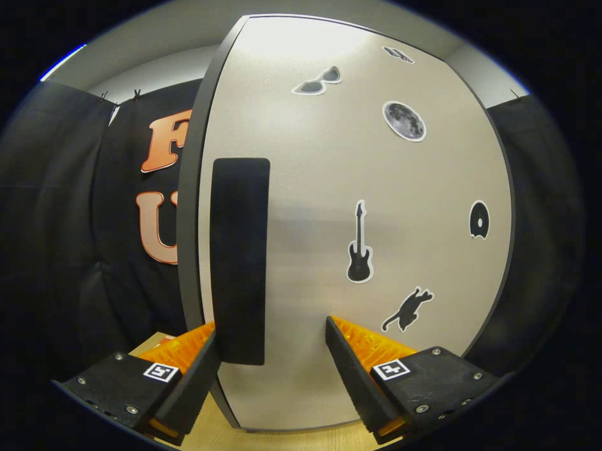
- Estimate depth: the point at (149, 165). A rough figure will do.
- 0.69 metres
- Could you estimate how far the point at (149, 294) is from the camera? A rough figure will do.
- 0.75 metres
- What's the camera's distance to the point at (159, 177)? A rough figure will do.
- 0.71 metres
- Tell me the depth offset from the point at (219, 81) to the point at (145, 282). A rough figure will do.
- 0.61 metres
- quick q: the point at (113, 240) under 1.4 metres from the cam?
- yes
